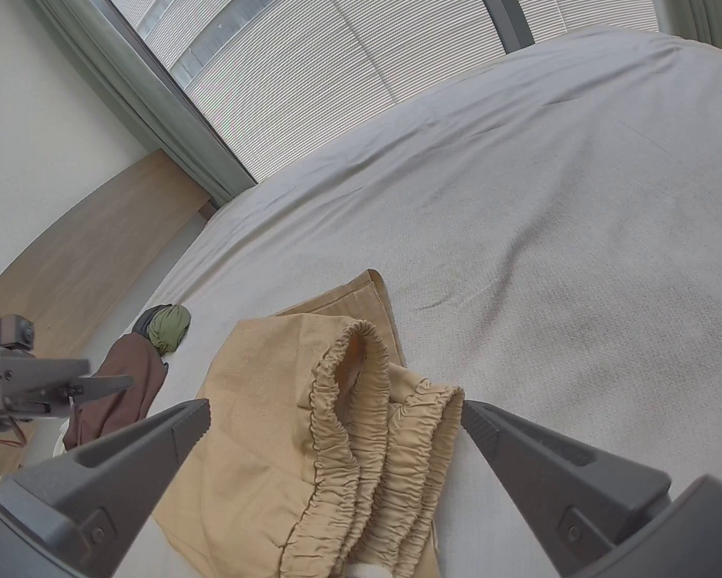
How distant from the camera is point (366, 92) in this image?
982 mm

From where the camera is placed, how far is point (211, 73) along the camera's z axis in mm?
910

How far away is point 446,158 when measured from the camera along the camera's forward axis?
1.218ft

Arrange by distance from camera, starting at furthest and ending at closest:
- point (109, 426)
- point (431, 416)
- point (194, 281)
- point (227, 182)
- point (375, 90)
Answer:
point (227, 182) > point (375, 90) > point (194, 281) > point (109, 426) > point (431, 416)

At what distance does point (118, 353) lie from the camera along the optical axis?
437 millimetres

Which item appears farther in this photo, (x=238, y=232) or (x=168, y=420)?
(x=238, y=232)

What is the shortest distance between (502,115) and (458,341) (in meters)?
0.419

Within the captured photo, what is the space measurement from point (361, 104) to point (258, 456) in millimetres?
1263

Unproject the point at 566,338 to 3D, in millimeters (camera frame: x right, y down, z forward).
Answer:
(126, 31, 143)

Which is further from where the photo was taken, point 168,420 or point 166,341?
point 166,341

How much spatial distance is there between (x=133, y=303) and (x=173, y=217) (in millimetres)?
457

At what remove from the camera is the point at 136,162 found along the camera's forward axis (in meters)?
0.926

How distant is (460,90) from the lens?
603mm

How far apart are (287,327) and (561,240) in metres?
0.245

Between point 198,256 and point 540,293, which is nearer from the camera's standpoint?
point 540,293

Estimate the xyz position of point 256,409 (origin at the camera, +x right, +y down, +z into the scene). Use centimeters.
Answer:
(-7.6, 9.0, 18.1)

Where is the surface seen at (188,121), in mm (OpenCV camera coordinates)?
(-796, -777, 958)

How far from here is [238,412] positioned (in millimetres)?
182

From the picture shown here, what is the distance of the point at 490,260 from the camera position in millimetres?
214

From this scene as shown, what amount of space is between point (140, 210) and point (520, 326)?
1.364 meters

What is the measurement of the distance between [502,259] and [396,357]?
116 mm

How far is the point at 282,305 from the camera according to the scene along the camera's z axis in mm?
341

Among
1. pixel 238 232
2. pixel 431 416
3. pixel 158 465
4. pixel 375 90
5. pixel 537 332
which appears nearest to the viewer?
pixel 158 465
